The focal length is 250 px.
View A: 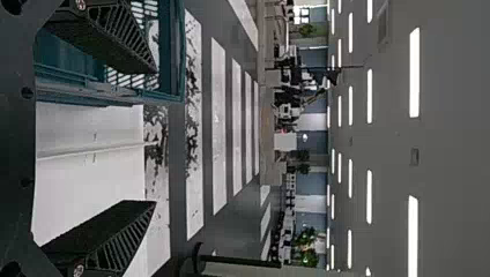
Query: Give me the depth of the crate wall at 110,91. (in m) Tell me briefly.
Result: It's roughly 0.27 m from the lens.
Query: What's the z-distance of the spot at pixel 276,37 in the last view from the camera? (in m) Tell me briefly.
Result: About 9.85 m from the camera.
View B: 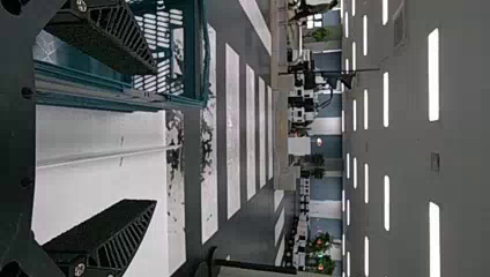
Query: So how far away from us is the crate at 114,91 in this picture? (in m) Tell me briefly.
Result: Somewhere near 0.24 m.
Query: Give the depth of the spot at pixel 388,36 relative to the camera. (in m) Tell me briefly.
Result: The spot at pixel 388,36 sits about 5.58 m away.
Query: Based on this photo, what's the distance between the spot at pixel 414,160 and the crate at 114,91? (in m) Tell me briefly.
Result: Looks like 4.98 m.
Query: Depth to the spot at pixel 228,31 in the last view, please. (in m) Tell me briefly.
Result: Depth: 3.22 m.
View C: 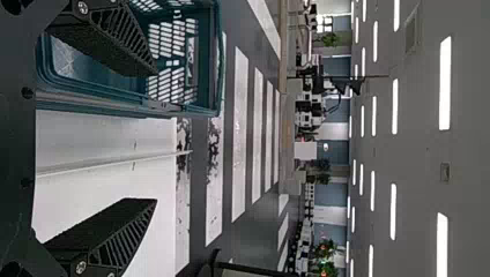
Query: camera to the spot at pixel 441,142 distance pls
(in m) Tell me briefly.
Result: 3.49 m from the camera.
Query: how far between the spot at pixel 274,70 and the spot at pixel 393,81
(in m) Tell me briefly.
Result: That's roughly 2.87 m.
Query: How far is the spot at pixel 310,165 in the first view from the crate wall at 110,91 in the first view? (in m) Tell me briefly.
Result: approx 14.43 m
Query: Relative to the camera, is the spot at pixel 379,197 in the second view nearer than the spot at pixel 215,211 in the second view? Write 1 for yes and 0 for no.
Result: 0
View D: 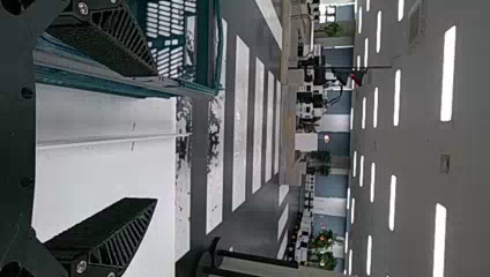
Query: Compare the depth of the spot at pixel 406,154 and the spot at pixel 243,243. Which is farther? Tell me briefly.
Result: The spot at pixel 406,154, I'd say.
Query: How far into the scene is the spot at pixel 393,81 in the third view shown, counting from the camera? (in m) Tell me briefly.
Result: That's 5.89 m.
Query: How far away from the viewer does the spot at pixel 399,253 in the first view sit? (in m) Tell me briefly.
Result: Depth: 4.15 m.
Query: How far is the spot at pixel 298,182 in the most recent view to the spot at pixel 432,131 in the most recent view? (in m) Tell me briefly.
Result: Around 3.37 m.
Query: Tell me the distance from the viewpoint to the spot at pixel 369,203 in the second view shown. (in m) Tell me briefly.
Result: About 7.65 m.
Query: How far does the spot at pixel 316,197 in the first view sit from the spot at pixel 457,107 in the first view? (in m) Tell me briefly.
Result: Close to 12.08 m.
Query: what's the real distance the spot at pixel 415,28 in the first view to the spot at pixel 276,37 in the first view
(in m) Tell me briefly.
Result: 6.81 m or so.
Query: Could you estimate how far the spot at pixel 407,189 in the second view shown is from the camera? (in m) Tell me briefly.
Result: Maybe 4.52 m.
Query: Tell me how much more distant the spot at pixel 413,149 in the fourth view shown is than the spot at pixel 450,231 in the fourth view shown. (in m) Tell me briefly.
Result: 1.42 m farther.
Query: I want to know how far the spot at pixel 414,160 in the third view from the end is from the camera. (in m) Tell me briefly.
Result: Depth: 4.20 m.
